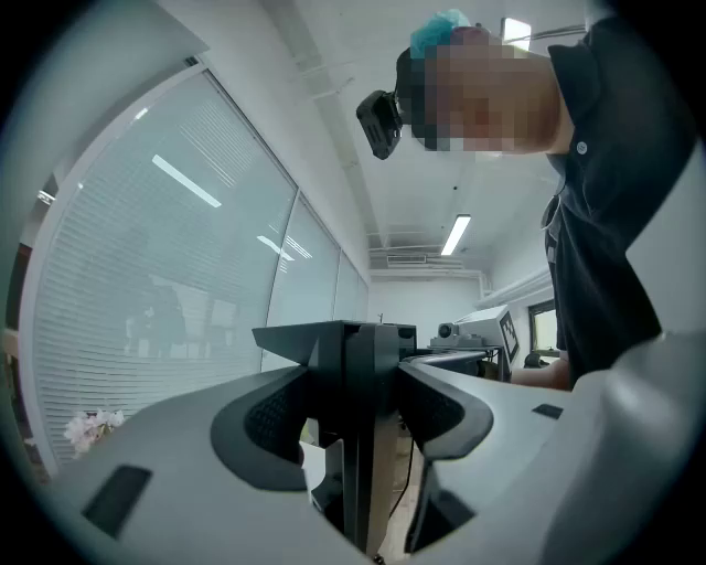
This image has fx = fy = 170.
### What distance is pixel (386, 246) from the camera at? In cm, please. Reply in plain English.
About 338cm from the camera.

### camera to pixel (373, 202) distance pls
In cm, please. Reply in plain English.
Around 247cm.

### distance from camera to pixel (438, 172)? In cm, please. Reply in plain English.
180cm.

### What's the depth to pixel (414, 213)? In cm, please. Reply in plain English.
Looks like 254cm.

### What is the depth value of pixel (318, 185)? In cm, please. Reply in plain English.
Its depth is about 151cm.

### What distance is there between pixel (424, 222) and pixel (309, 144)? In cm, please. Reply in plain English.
~216cm

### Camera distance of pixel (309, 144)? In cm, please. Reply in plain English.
The camera is 130cm from pixel (309, 144).

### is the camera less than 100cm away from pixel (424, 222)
No.

